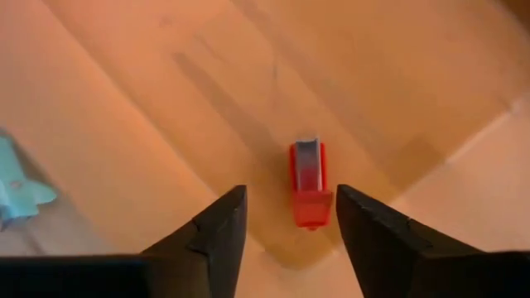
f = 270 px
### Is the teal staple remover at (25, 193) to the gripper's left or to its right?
Left.

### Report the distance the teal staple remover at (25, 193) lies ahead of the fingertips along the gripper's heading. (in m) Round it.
About 0.03 m.

